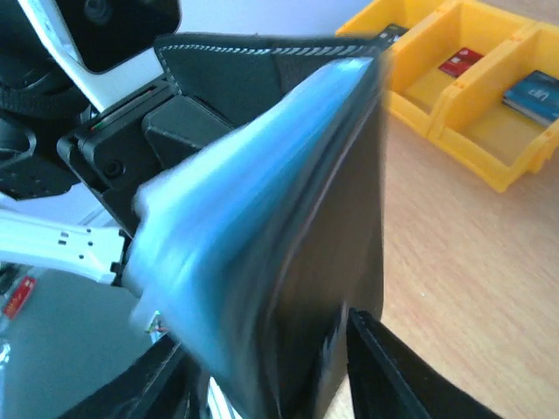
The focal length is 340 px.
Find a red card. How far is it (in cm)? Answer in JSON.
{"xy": [465, 58], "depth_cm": 52.6}
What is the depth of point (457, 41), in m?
0.533
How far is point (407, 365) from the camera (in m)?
0.062
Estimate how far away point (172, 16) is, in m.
0.136
